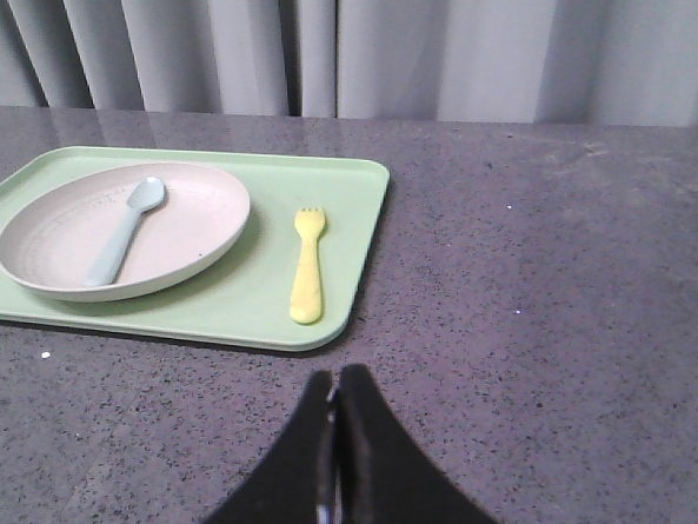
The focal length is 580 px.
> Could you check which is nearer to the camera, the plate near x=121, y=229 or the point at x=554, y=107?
plate near x=121, y=229
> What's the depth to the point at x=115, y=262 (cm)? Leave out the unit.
44.4
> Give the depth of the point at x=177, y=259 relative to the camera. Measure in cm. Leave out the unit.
45.8
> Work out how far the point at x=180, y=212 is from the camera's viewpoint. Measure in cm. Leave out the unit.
51.6
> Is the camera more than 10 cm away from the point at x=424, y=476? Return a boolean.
false
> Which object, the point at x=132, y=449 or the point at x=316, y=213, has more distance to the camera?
point at x=316, y=213
